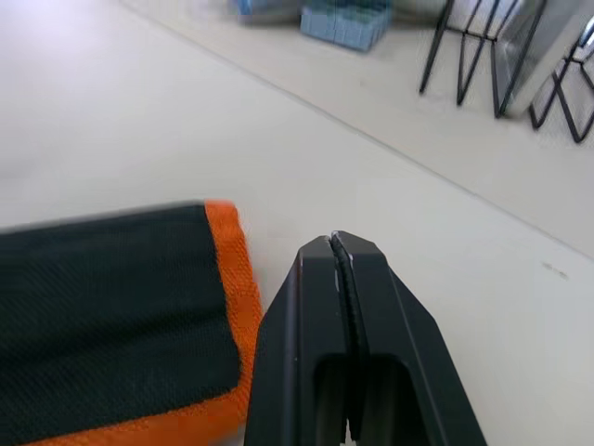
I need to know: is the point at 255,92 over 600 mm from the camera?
no
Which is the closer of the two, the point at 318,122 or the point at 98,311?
The nearer one is the point at 98,311.
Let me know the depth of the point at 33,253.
Somewhere near 117 mm.
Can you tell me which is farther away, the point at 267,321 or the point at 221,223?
That's the point at 221,223.
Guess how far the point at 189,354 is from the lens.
Approximately 104 mm.
